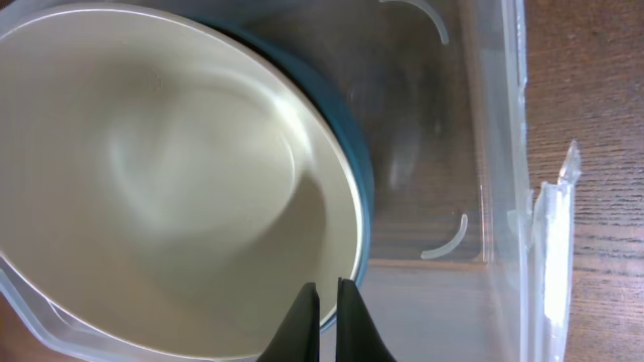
In the tool frame, the container located at 421,59 is offset from the fingertips by 5.0 cm to the right, 5.8 cm up and 9.9 cm forward.
